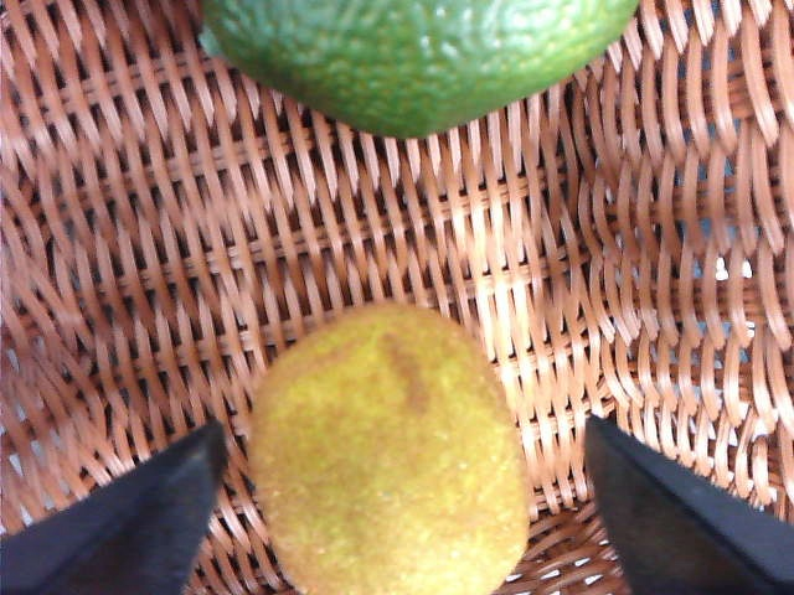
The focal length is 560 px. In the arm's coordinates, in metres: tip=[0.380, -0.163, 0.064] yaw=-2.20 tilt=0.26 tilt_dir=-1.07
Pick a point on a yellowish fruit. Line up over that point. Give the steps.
Yellowish fruit: pixel (387, 455)
Spot straight below the gripper: (411, 433)
Offset right in the image ≈ -0.007 m
Offset up in the image ≈ 0.004 m
Image right, in the arm's axes = (cos(yaw), sin(yaw)) = (cos(-2.20), sin(-2.20)) = (-0.589, -0.808)
Image up, in the arm's axes = (-sin(yaw), cos(yaw)) = (0.808, -0.589)
Move = offset right × image right + offset up × image up = -0.007 × (-0.589, -0.808) + 0.004 × (0.808, -0.589) = (0.007, 0.003) m
New position = tip + move = (0.380, -0.163) + (0.007, 0.003) = (0.387, -0.160) m
Length of the move = √(0.007² + 0.003²) = 0.008 m
Lined up before the move (within 0.02 m)? 0.008 < 0.02, so yes
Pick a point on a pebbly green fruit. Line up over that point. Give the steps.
Pebbly green fruit: pixel (416, 56)
Spot straight below the gripper: (411, 433)
Offset right in the image ≈ -0.001 m
Offset up in the image ≈ 0.073 m
Image right, in the arm's axes = (cos(yaw), sin(yaw)) = (cos(-2.20), sin(-2.20)) = (-0.589, -0.808)
Image up, in the arm's axes = (-sin(yaw), cos(yaw)) = (0.808, -0.589)
Move = offset right × image right + offset up × image up = -0.001 × (-0.589, -0.808) + 0.073 × (0.808, -0.589) = (0.060, -0.042) m
New position = tip + move = (0.380, -0.163) + (0.060, -0.042) = (0.440, -0.205) m
Length of the move = √(0.060² + (-0.042)²) = 0.073 m
Lined up before the move (within 0.02 m)? 0.073 ≥ 0.02, so no
